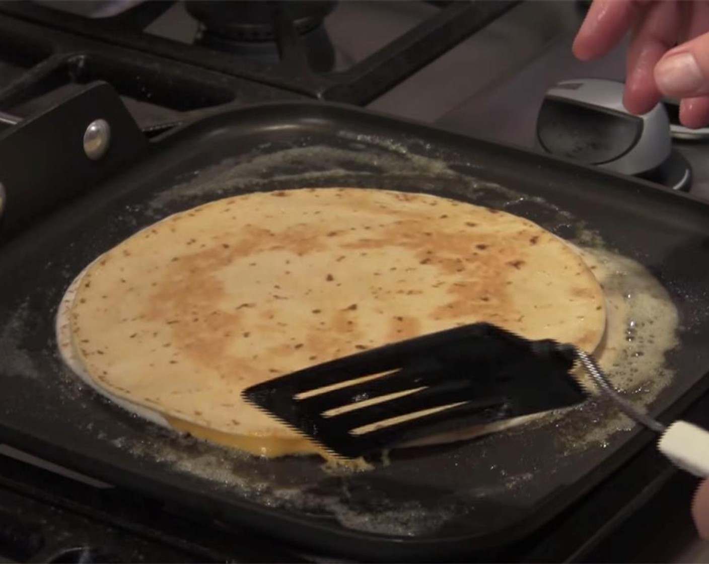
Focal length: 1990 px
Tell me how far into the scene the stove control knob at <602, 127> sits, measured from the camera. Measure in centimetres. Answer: Maybe 84.2 cm.
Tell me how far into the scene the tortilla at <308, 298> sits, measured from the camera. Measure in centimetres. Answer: Maybe 74.0 cm.
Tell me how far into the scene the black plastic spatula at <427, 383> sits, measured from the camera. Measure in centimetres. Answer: Maybe 65.4 cm.
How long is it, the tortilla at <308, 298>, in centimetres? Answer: It's 19.1 cm long.
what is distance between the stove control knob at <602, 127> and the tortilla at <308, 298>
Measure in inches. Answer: About 6.9 in, straight-line.
